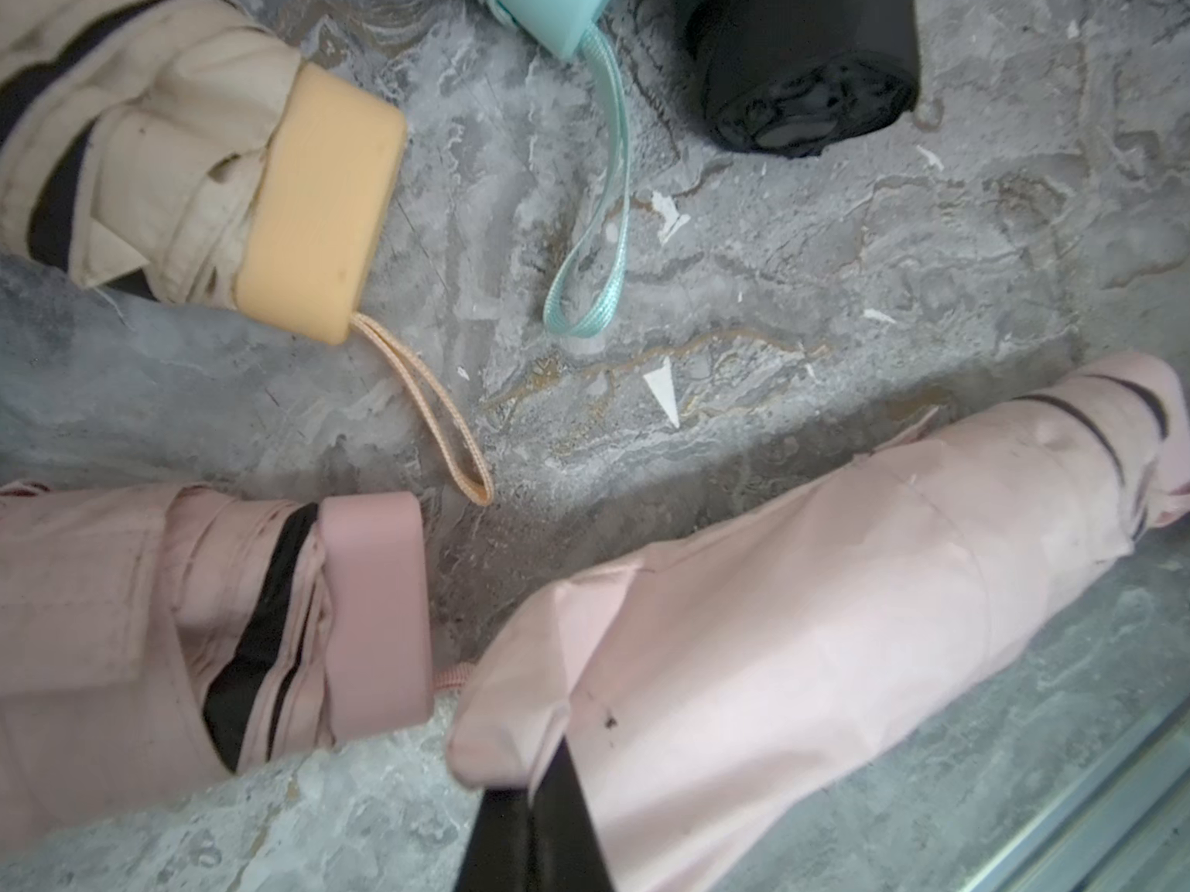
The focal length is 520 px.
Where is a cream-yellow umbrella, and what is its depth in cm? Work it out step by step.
Pixel: (122, 132)
Endpoints: (125, 285), (250, 19)
Span in pixels = sqrt((250 - 125)^2 + (285 - 19)^2) = 294 px
Physical span ≈ 5.5 cm
Distance from the camera = focal length * physical span / span in pixels = 520 * 5.5 / 294 = 9.7 cm
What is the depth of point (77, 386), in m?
0.12
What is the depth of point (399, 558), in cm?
11.7
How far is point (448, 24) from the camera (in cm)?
13.8
